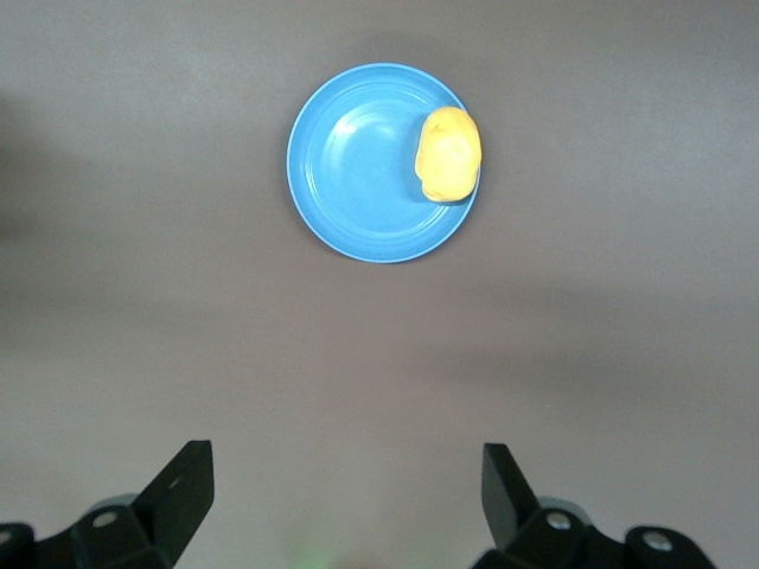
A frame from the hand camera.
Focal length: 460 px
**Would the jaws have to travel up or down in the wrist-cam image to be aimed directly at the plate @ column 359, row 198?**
up

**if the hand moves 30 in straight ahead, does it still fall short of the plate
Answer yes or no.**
no

